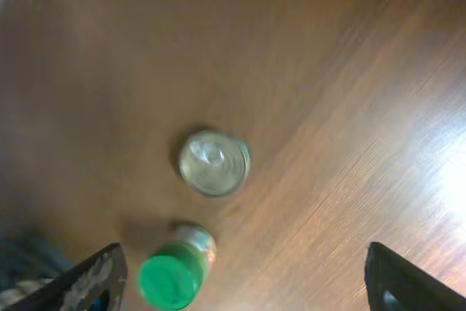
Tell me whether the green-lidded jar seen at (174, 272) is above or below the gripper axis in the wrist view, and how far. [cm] 16.1 centimetres down
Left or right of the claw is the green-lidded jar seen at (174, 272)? left
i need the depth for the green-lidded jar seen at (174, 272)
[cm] 29.0 centimetres
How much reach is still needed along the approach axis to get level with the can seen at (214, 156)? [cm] 21.4 centimetres
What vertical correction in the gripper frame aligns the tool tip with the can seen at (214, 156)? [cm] 6.2 centimetres down
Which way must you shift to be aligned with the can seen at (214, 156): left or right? left
